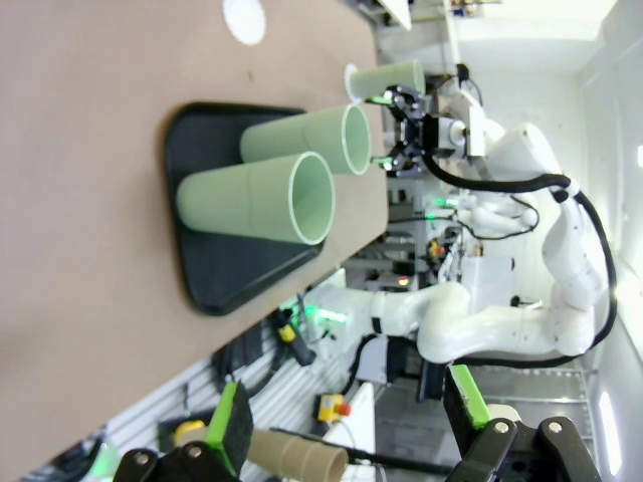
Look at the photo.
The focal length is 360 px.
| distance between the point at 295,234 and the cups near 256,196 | 4.9 centimeters |
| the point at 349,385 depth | 118.3 centimeters |
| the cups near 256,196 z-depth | 32.0 centimeters |
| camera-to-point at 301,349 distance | 85.1 centimeters |
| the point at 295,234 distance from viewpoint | 32.2 centimeters |
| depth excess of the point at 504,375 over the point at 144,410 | 344.6 centimeters |
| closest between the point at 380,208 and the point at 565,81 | the point at 380,208 |
